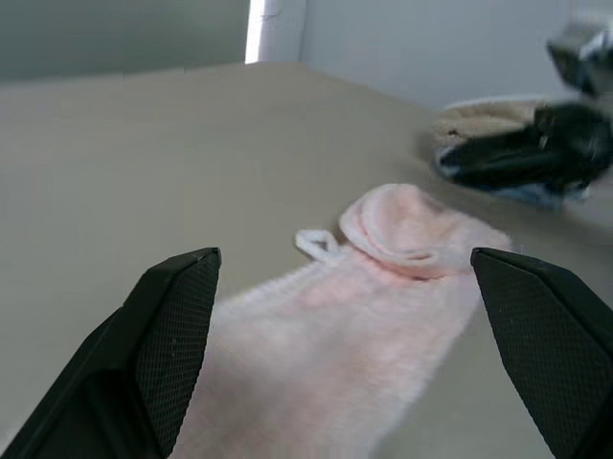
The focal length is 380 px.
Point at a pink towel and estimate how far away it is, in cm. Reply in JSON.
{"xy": [320, 358], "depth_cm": 20.6}
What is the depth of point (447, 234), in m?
0.343
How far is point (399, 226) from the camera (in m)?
0.334
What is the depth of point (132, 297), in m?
0.070
